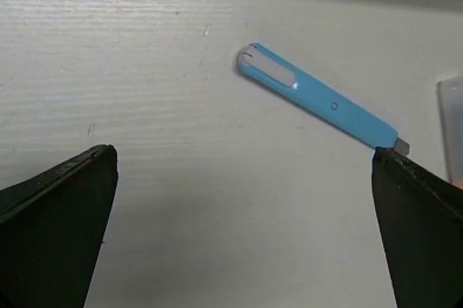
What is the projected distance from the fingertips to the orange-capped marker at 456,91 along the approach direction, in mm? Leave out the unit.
137
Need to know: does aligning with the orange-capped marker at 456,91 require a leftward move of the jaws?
No
